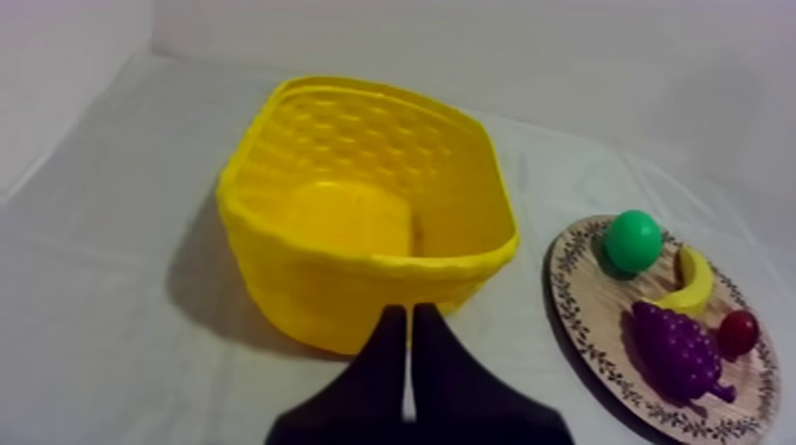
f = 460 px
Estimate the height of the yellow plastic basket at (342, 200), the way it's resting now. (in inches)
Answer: 4.1 inches.
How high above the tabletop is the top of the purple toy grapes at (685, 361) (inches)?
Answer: 2.1 inches.
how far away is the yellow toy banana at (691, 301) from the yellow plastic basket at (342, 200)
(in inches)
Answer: 15.1 inches.
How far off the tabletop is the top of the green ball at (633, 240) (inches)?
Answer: 2.5 inches.
